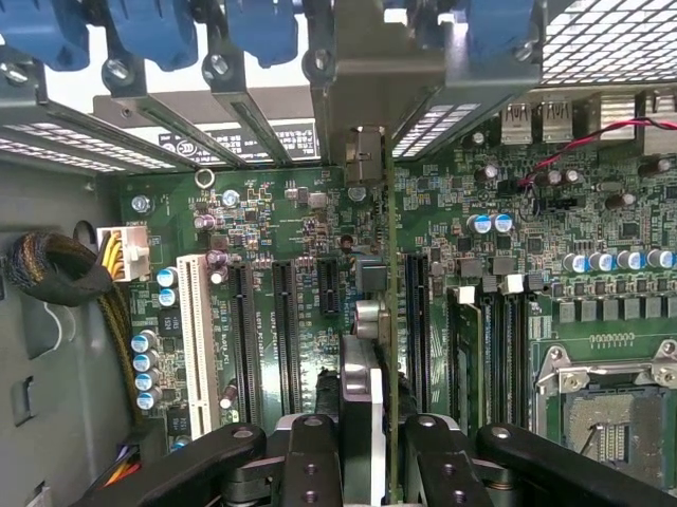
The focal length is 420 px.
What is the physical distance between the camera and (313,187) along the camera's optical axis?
0.19 meters

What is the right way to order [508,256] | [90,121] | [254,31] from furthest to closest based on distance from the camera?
[508,256]
[90,121]
[254,31]

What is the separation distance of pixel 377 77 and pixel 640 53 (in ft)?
0.32

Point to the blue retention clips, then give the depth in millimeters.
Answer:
(259,25), 73 millimeters

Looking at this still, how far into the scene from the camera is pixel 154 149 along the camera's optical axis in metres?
0.14

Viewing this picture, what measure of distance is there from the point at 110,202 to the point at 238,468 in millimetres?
152

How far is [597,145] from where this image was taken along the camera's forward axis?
0.18 meters

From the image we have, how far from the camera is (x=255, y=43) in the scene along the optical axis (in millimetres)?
75

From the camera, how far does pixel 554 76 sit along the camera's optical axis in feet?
0.48

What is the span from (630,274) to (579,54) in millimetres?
121

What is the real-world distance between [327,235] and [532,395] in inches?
5.01

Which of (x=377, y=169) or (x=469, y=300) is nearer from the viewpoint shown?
(x=377, y=169)

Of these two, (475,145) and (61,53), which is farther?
(475,145)

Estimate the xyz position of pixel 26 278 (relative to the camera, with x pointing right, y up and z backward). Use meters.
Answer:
(-0.098, -0.006, -0.130)

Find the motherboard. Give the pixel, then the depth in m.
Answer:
[287, 211], 0.193 m

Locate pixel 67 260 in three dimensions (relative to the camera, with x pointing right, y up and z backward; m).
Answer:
(-0.097, -0.001, -0.148)

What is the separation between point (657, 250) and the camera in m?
0.19

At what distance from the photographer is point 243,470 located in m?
0.09

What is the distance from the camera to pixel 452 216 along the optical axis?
19.5 centimetres

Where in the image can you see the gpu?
(365,392)
